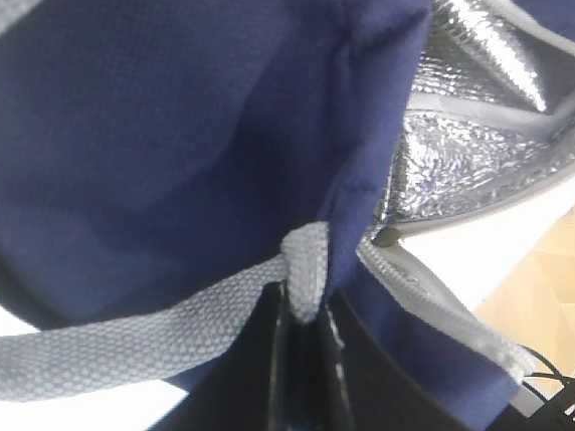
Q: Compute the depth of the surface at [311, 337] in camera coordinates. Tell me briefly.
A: From the viewpoint of this photo, the surface at [311, 337] is 10.4 cm away.
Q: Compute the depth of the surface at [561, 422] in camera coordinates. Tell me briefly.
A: From the viewpoint of this photo, the surface at [561, 422] is 57.5 cm away.
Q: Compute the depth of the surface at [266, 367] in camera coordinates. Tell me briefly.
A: From the viewpoint of this photo, the surface at [266, 367] is 8.2 cm away.
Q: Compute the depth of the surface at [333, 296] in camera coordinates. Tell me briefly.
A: From the viewpoint of this photo, the surface at [333, 296] is 10.9 cm away.
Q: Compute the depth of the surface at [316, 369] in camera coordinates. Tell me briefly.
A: From the viewpoint of this photo, the surface at [316, 369] is 10.1 cm away.
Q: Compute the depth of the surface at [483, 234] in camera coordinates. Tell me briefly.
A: From the viewpoint of this photo, the surface at [483, 234] is 34.2 cm away.
